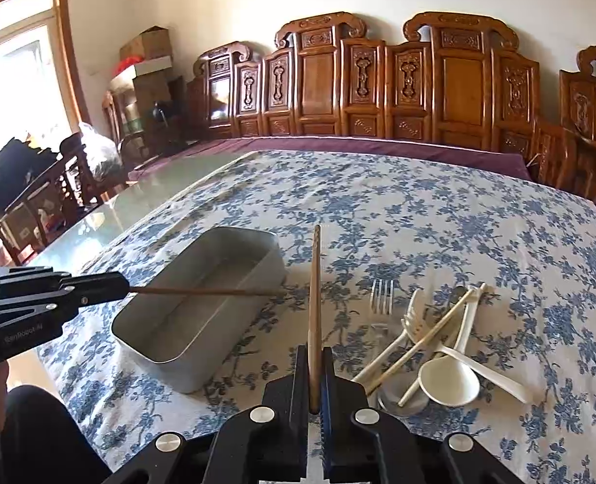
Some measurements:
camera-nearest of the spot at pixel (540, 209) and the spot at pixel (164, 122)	spot at pixel (540, 209)
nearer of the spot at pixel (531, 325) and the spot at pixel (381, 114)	spot at pixel (531, 325)
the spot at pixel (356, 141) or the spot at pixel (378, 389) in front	spot at pixel (378, 389)
